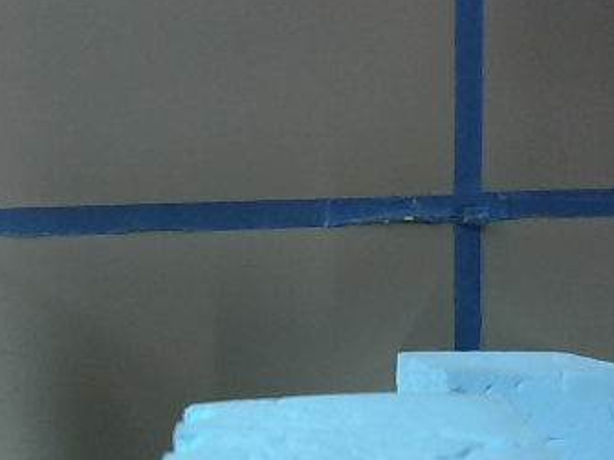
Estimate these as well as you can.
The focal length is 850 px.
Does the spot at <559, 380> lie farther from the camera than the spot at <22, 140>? no
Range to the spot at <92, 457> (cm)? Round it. 28 cm
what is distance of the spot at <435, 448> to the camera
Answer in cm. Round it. 12 cm
